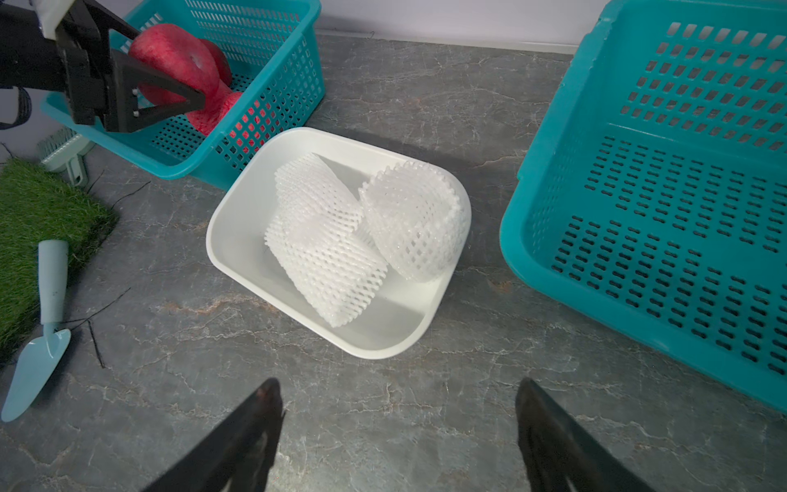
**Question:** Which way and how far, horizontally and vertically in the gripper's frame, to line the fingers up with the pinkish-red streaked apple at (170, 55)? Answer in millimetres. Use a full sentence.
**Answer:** In the gripper frame, pointing the fingers straight at the pinkish-red streaked apple at (170, 55) calls for a shift of 240 mm left and 119 mm up.

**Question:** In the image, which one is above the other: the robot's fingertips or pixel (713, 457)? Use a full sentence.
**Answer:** In the image, the robot's fingertips are above pixel (713, 457).

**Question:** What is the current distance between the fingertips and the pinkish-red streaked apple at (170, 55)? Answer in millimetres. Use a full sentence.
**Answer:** The straight-line distance between the gripper tips and the pinkish-red streaked apple at (170, 55) is 384 mm.

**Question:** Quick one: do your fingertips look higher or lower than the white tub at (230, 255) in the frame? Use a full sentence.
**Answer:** The fingertips are lower in the frame.

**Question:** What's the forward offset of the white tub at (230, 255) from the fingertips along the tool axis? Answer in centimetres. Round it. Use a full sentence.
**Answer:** Counting only the direction the gripper points, the white tub at (230, 255) is ahead of the jaw tips by 18 cm.

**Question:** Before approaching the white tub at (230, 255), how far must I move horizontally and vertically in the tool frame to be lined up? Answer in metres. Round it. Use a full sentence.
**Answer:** In the gripper frame, pointing the fingers straight at the white tub at (230, 255) calls for a shift of 0.17 m left and 0.05 m down.

